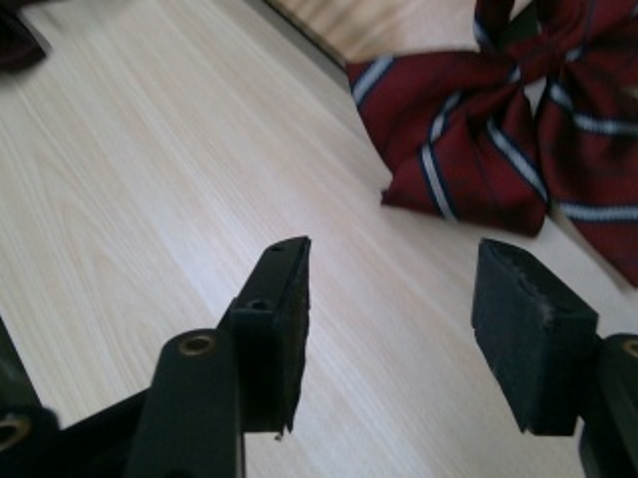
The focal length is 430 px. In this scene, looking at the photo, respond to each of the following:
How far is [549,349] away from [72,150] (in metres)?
0.283

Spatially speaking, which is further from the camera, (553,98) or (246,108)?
(246,108)

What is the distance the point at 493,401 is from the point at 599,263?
69 millimetres

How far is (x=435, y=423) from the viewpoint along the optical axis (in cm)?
17.3

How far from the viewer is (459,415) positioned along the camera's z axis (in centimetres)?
17.1

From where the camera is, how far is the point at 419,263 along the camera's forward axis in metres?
0.188

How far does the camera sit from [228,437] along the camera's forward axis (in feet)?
0.169

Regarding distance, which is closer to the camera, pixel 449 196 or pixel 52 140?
pixel 449 196

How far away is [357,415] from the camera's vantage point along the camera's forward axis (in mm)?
184

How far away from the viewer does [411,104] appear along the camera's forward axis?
15.7 centimetres

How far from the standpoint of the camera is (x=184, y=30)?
0.851 feet

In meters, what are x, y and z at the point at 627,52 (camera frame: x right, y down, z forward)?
(0.117, -0.071, 0.155)

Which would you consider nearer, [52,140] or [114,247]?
[114,247]

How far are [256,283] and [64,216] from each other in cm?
22.7

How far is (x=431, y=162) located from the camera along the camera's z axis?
16.4cm

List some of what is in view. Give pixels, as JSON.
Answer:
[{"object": "striped bow tie", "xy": [567, 140]}]

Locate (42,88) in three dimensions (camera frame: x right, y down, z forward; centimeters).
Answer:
(-17.7, -9.7, 29.0)

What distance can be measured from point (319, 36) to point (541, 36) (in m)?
0.108
